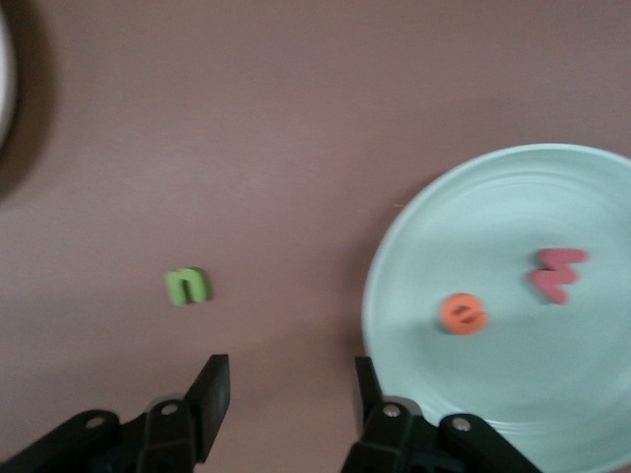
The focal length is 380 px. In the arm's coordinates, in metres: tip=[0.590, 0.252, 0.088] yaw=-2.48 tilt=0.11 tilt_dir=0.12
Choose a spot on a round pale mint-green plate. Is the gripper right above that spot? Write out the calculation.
Round pale mint-green plate: pixel (544, 373)
Going straight down, the gripper lands at: (313, 319)
Error right in the image ≈ 0.148 m
Error up in the image ≈ -0.033 m
Image right, in the arm's axes = (cos(yaw), sin(yaw)) = (cos(-2.48), sin(-2.48)) = (-0.789, -0.614)
Image up, in the arm's axes = (-sin(yaw), cos(yaw)) = (0.614, -0.789)
Move = error right × image right + error up × image up = 0.148 × (-0.789, -0.614) + (-0.033) × (0.614, -0.789) = (-0.137, -0.065) m
Target = tip + move = (0.590, 0.252) + (-0.137, -0.065) = (0.453, 0.187) m
Distance to move = √((-0.137)² + (-0.065)²) = 0.152 m
Lined up (within 0.02 m)? 0.152 ≥ 0.02, so no
